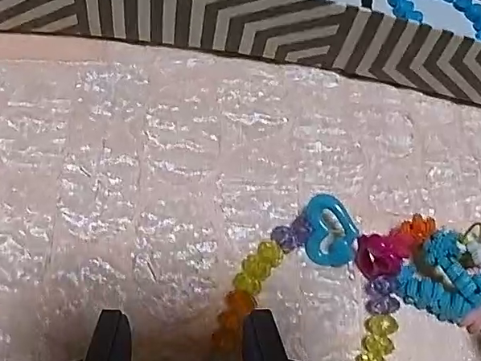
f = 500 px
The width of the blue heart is 1.7 centimetres.
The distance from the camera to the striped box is 17.9 centimetres.
